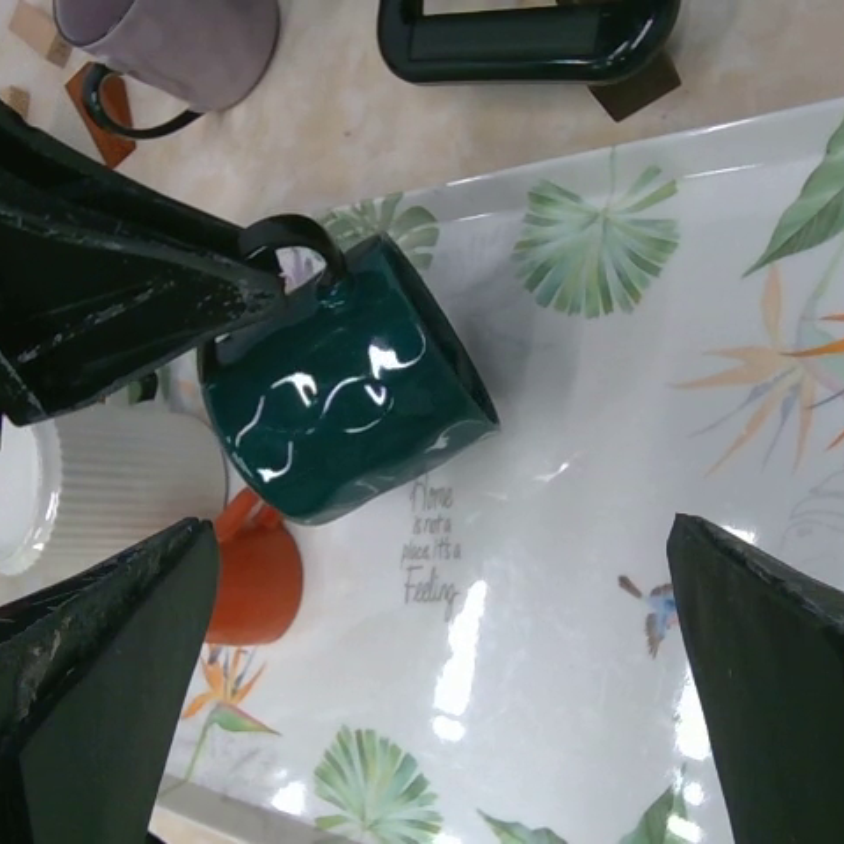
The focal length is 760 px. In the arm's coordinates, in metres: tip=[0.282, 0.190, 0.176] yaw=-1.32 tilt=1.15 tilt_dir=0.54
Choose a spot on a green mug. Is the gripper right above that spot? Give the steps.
Green mug: pixel (345, 394)
Going straight down, the gripper lands at: (678, 554)
Gap right in the picture ~ -0.076 m
Gap up in the picture ~ 0.048 m
Picture right, in the arm's axes = (cos(yaw), sin(yaw)) = (cos(-1.32), sin(-1.32)) = (0.248, -0.969)
Picture up, in the arm's axes = (-sin(yaw), cos(yaw)) = (0.969, 0.248)
Move = gap right * picture right + gap up * picture up = -0.076 * (0.248, -0.969) + 0.048 * (0.969, 0.248) = (0.028, 0.086) m
Goal = tip + move = (0.282, 0.190) + (0.028, 0.086) = (0.310, 0.276) m
Distance to move = sqrt(0.028**2 + 0.086**2) = 0.090 m
Lined up (within 0.02 m)? 0.090 >= 0.02, so no
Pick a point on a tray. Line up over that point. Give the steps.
Tray: pixel (728, 291)
Going straight down, the gripper lands at: (678, 554)
Gap right in the picture ~ 0.024 m
Gap up in the picture ~ 0.095 m
Picture right, in the arm's axes = (cos(yaw), sin(yaw)) = (cos(-1.32), sin(-1.32)) = (0.248, -0.969)
Picture up, in the arm's axes = (-sin(yaw), cos(yaw)) = (0.969, 0.248)
Move = gap right * picture right + gap up * picture up = 0.024 * (0.248, -0.969) + 0.095 * (0.969, 0.248) = (0.098, 0.000) m
Goal = tip + move = (0.282, 0.190) + (0.098, 0.000) = (0.380, 0.190) m
Distance to move = sqrt(0.098**2 + 0.000**2) = 0.098 m
Lined up before moving (within 0.02 m)? 0.098 >= 0.02, so no
